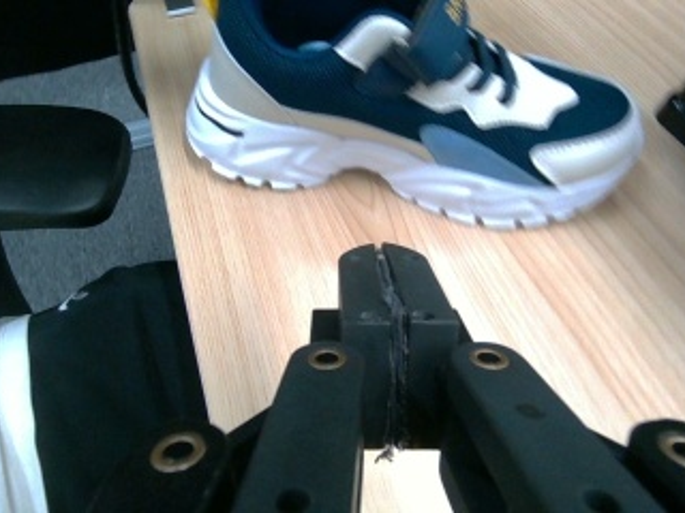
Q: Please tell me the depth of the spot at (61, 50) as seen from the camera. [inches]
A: About 39.5 inches
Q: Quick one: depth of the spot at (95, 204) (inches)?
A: About 10.8 inches
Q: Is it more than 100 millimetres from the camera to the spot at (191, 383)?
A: Yes
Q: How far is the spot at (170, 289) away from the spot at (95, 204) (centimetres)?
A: About 6.8 centimetres
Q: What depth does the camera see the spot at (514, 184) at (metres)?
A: About 0.215 metres
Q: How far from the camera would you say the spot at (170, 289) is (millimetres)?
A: About 300 millimetres
